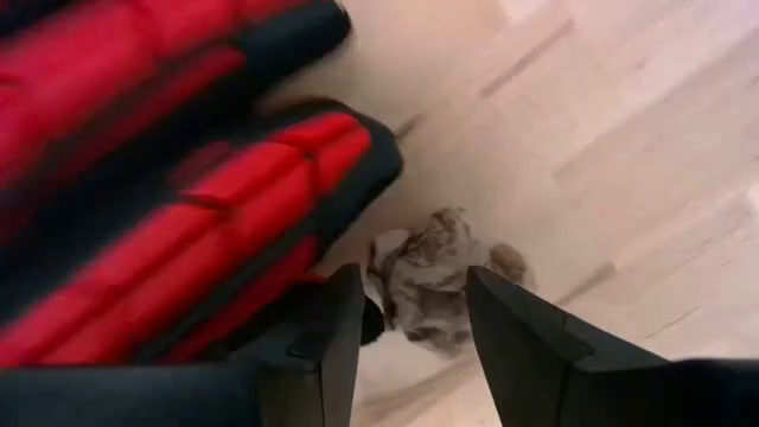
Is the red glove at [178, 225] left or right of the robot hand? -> Left.
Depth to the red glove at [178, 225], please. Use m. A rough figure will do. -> 0.06 m.
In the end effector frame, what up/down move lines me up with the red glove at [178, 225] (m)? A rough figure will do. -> 0.03 m up.
